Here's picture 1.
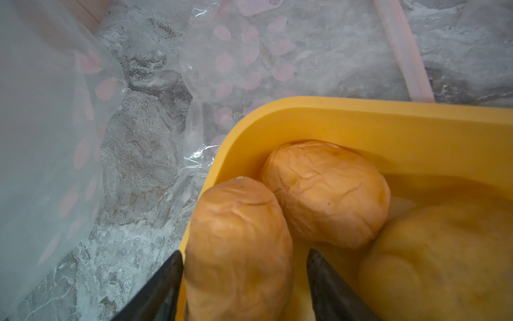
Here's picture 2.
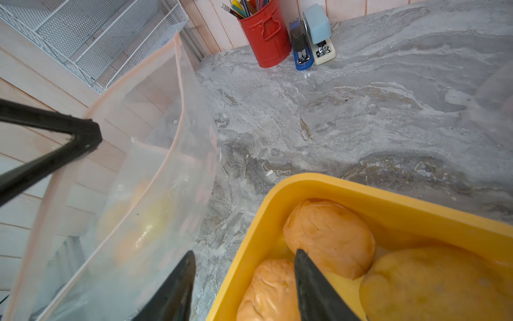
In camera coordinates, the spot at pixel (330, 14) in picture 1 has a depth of 21.4 cm.
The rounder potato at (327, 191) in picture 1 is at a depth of 10.7 cm.
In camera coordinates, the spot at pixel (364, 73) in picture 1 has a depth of 17.7 cm.
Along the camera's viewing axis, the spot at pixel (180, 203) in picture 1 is 20.9 cm out.
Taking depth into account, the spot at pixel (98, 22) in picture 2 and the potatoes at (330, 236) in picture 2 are 65.1 cm apart.
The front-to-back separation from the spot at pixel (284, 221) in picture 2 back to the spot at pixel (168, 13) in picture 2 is 30.5 cm.
